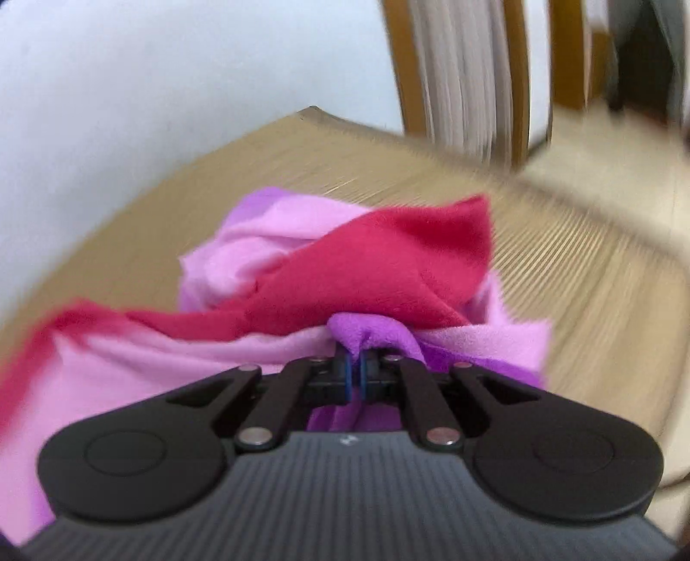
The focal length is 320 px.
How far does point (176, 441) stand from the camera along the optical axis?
57mm

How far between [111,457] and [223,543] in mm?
33

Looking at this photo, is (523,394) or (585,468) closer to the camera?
(585,468)

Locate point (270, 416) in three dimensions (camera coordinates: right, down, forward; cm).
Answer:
(-1.9, 2.7, 7.0)

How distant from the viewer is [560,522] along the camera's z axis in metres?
0.04

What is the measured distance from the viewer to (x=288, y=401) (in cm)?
7.6

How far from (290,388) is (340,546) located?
50mm

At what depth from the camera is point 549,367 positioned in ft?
0.62

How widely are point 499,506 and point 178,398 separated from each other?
0.08 metres

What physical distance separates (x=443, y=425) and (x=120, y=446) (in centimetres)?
7.2

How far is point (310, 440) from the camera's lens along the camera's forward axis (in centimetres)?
6.1

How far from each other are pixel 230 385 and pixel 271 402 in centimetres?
1.7

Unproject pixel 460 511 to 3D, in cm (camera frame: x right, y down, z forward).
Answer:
(1.8, 3.5, 4.3)

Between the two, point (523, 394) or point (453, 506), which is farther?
point (523, 394)

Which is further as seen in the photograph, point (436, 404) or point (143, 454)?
point (436, 404)

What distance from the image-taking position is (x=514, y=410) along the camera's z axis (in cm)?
6.7

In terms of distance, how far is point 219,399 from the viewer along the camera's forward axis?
0.08 m

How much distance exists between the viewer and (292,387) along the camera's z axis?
0.08 m

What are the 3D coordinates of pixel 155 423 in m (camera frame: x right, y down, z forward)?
(-0.046, 0.029, 0.061)

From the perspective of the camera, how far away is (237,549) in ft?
0.12
